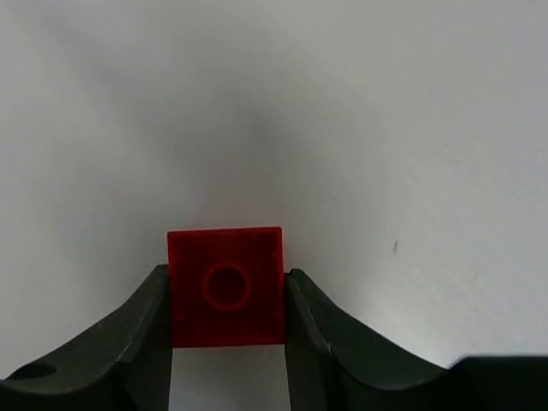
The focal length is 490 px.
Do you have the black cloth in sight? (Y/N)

N.

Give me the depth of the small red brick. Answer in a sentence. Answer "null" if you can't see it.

I'd say 0.133 m.

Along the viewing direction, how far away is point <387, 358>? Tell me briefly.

About 0.082 m from the camera.

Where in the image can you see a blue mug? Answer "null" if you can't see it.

null

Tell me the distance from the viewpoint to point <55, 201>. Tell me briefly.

Roughly 0.158 m from the viewpoint.

